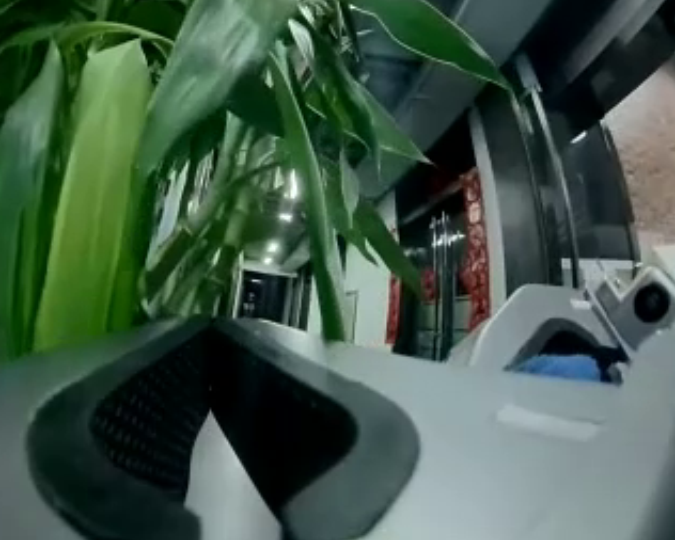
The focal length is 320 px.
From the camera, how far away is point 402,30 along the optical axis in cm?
22.8

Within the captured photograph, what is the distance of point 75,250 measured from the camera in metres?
0.087

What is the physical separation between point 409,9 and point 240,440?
0.934 feet

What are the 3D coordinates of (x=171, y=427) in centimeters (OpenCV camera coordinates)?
(-4.6, 5.2, 9.3)

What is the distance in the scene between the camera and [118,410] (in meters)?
0.067

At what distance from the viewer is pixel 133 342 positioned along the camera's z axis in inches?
3.31

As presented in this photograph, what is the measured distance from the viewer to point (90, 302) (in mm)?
89

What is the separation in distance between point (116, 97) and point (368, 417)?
0.393ft

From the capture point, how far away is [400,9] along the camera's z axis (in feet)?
0.700

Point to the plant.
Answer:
(144, 116)

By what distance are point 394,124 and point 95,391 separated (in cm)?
38.1

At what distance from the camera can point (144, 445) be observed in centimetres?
7.9

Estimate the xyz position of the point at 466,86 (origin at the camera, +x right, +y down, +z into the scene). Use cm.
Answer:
(120.8, -144.7, 258.5)

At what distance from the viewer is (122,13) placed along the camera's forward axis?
0.173 metres

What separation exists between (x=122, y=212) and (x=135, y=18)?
23.2 centimetres
